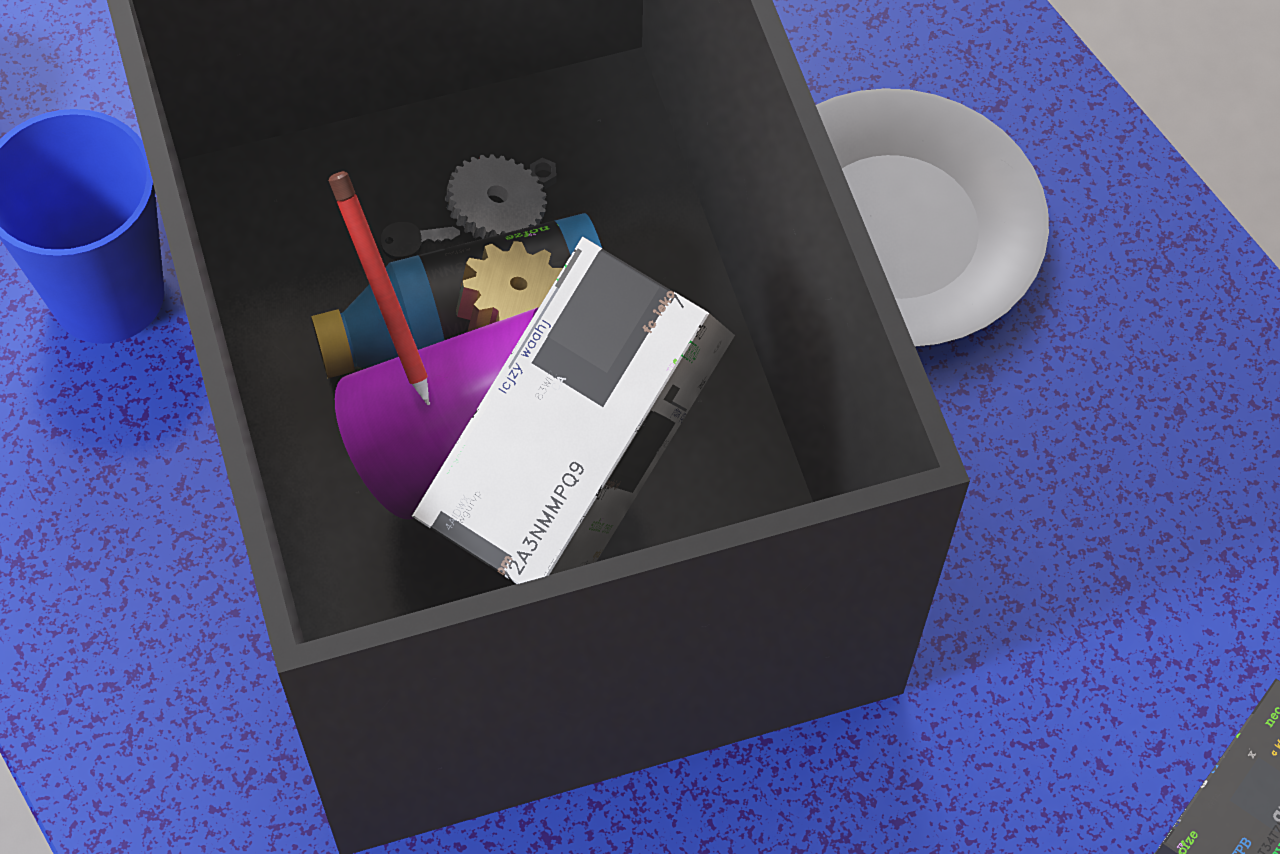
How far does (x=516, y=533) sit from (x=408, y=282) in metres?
0.20

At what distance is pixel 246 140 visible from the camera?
1192 millimetres

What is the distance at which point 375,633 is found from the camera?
0.84 m

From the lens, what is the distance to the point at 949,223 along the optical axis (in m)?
1.18

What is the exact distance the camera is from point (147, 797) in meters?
1.04

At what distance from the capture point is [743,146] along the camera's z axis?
1054 millimetres

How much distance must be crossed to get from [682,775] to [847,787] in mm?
73

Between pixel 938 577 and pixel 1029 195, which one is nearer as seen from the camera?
pixel 938 577

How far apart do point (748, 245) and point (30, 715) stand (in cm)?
38.8

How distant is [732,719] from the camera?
1027 mm

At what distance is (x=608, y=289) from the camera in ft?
3.04

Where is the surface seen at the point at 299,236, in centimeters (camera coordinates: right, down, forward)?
(-16.8, -9.4, 117.0)

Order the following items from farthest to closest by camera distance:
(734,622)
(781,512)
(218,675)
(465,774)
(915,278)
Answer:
(915,278) > (218,675) > (465,774) > (734,622) > (781,512)

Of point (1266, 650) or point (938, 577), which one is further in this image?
point (1266, 650)

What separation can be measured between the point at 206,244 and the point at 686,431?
0.26 metres

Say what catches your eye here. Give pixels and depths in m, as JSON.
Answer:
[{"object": "box", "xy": [574, 419], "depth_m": 0.926}, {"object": "gear", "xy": [501, 184], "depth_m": 1.169}]

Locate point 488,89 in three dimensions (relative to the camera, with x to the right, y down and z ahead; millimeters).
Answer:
(-77, -172, 1211)

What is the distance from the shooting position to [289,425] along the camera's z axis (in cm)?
112.2
